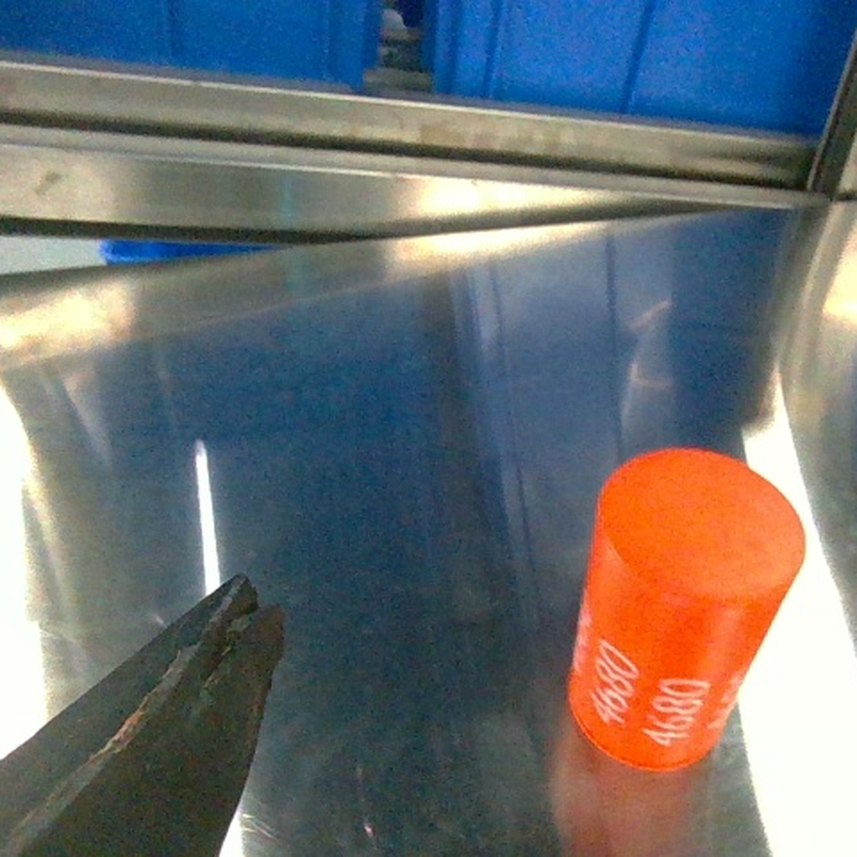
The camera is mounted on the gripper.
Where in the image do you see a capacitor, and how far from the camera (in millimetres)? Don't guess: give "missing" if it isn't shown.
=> (690, 609), 155 mm
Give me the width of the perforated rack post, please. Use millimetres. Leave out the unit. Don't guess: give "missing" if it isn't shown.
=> missing
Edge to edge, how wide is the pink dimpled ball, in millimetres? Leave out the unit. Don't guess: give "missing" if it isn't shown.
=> missing
